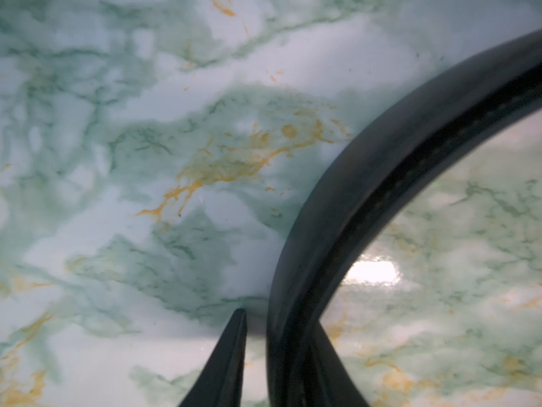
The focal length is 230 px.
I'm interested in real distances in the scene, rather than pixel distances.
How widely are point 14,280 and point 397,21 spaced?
169mm

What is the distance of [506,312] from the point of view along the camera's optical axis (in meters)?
0.101

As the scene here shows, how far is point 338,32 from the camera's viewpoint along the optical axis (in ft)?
0.238

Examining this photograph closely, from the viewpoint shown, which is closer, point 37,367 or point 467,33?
point 467,33

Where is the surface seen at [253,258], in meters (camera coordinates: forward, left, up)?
(0.092, 0.007, -0.020)

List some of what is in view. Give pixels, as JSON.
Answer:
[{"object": "belt", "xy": [354, 197]}]

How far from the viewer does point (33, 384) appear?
0.105m

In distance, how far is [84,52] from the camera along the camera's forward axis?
7.2cm

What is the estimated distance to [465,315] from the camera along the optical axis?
10.0cm

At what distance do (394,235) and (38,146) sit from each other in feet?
0.442

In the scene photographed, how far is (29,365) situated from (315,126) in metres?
0.155

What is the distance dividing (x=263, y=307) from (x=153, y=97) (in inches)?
3.37

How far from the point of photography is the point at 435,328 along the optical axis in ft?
0.332

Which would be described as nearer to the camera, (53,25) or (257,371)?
(53,25)

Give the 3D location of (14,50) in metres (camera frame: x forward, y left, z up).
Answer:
(0.071, 0.085, 0.047)

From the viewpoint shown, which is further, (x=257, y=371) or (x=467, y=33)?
(x=257, y=371)

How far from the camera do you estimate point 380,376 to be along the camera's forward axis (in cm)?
10.7

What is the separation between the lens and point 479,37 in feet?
0.243
